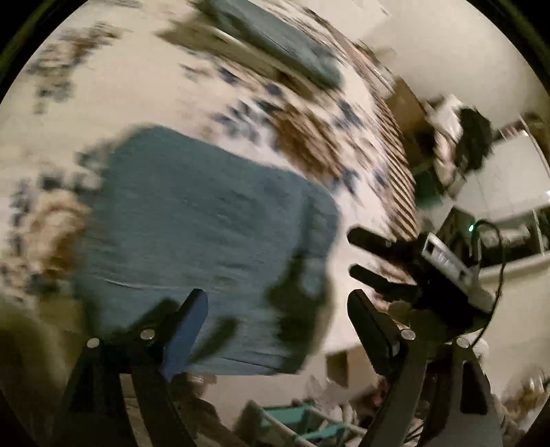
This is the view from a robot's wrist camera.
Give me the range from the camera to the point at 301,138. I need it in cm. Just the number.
31.9

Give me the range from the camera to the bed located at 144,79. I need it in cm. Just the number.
18.0

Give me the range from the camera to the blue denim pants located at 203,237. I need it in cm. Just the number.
19.6

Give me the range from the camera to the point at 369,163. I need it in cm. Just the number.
42.1

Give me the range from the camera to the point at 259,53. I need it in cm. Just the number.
25.0

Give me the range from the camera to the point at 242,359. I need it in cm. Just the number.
18.7

